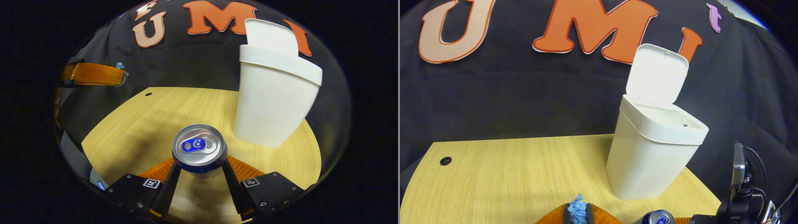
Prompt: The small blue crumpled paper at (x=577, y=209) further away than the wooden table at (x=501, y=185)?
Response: no

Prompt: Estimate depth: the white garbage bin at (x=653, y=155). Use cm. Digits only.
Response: 31.0

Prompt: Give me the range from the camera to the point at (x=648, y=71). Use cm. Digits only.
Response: 43.0

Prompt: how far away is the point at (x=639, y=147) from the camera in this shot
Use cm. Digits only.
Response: 31.5

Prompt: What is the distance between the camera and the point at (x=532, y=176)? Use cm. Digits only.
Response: 39.9

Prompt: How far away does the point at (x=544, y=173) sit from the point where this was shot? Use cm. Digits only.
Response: 42.1

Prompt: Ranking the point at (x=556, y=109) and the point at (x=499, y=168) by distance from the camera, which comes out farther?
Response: point at (x=556, y=109)

